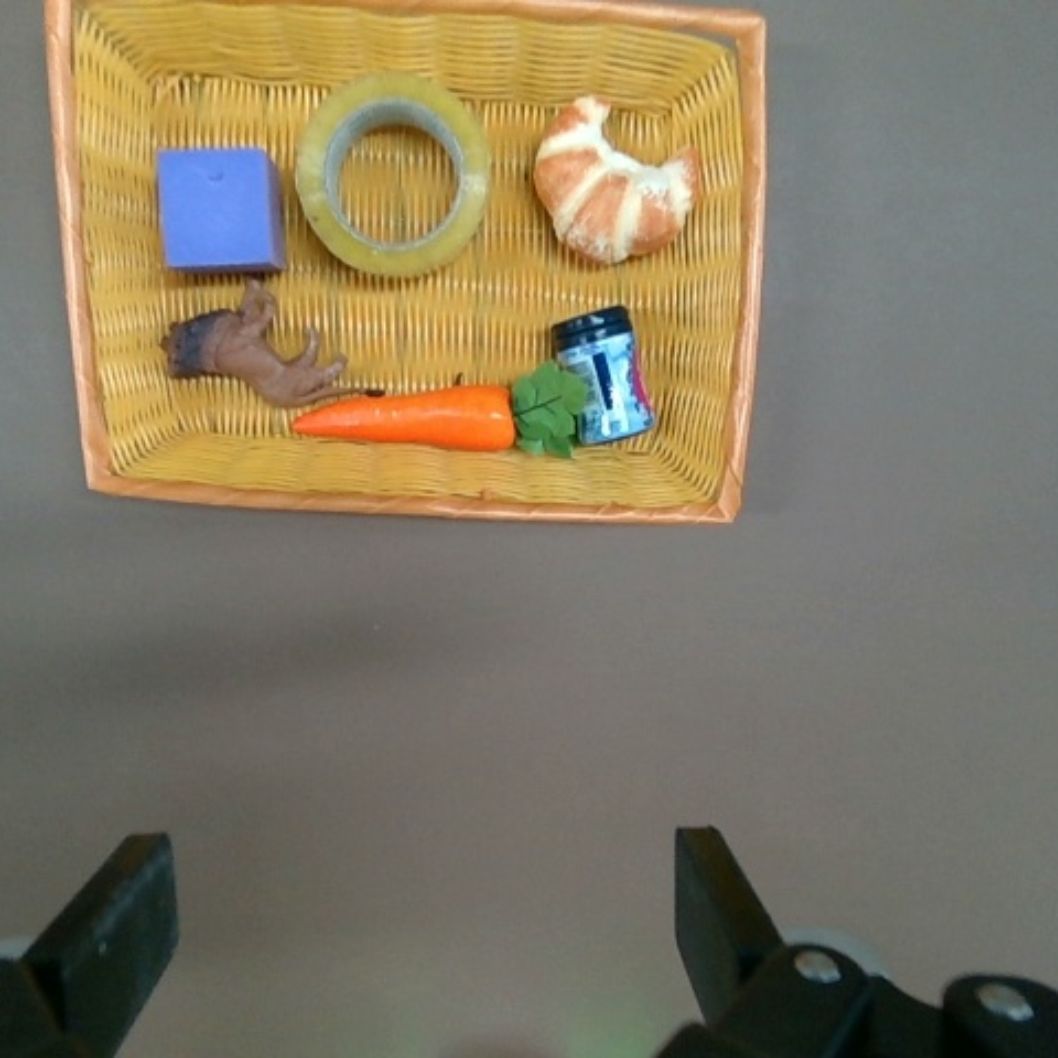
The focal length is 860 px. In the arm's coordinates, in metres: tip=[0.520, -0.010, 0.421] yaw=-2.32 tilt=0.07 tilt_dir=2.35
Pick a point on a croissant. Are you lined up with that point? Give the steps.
Croissant: at (618, 208)
Where the gripper would land: (462, 507)
Offset right in the picture: about 0.094 m
Offset up in the picture: about 0.183 m
Picture right, in the arm's axes = (cos(yaw), sin(yaw)) = (cos(-2.32), sin(-2.32)) = (-0.681, -0.732)
Picture up, in the arm's axes = (-sin(yaw), cos(yaw)) = (0.732, -0.681)
Move = offset right * picture right + offset up * picture up = 0.094 * (-0.681, -0.732) + 0.183 * (0.732, -0.681) = (0.070, -0.193) m
Goal = tip + move = (0.520, -0.010) + (0.070, -0.193) = (0.590, -0.203) m
Distance to move = sqrt(0.070^2 + (-0.193)^2) = 0.205 m
Lined up (within 0.02 m)? 0.205 >= 0.02, so no
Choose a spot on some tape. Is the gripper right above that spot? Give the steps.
Tape: at (378, 100)
Where the gripper would land: (462, 507)
Offset right in the picture: about -0.044 m
Offset up in the picture: about 0.242 m
Picture right, in the arm's axes = (cos(yaw), sin(yaw)) = (cos(-2.32), sin(-2.32)) = (-0.681, -0.732)
Picture up, in the arm's axes = (-sin(yaw), cos(yaw)) = (0.732, -0.681)
Move = offset right * picture right + offset up * picture up = -0.044 * (-0.681, -0.732) + 0.242 * (0.732, -0.681) = (0.207, -0.133) m
Goal = tip + move = (0.520, -0.010) + (0.207, -0.133) = (0.727, -0.143) m
Distance to move = sqrt(0.207^2 + (-0.133)^2) = 0.246 m
Lined up (within 0.02 m)? 0.246 >= 0.02, so no
